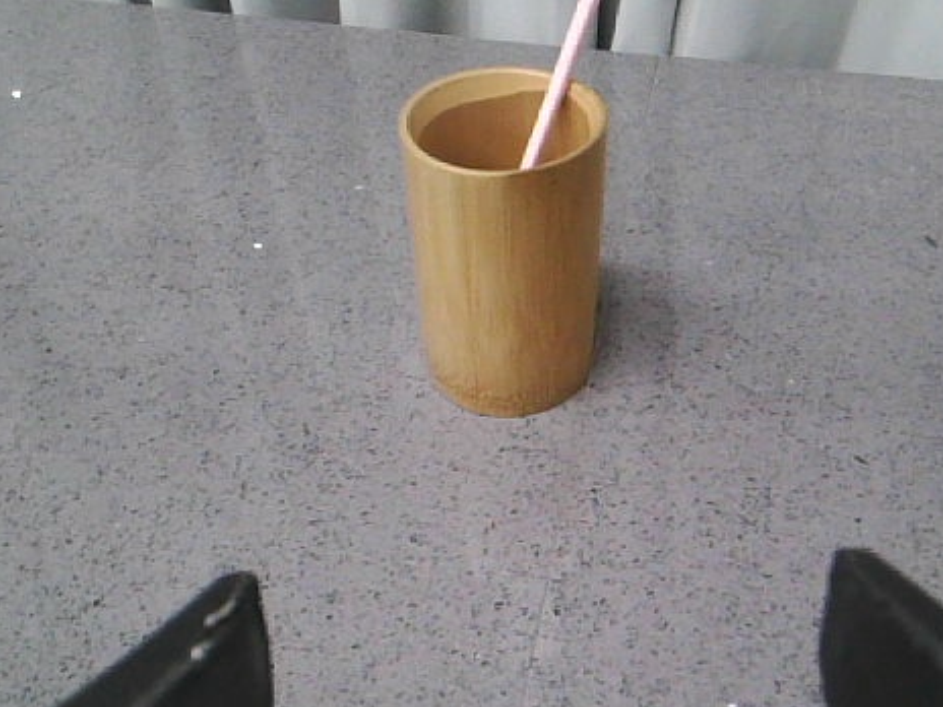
[request] How wide does the hand have to open to take the tan bamboo cup?
A) 7cm B) 15cm
[reply] A
[request] Can u tell how long the tan bamboo cup is
A) 15cm B) 64cm C) 24cm D) 39cm
[reply] A
[request] What's the depth to the tan bamboo cup?
A) 38cm B) 17cm
[reply] A
[request] Along the viewing direction, how far away is the single pale pink chopstick?
A) 21cm B) 40cm
[reply] B
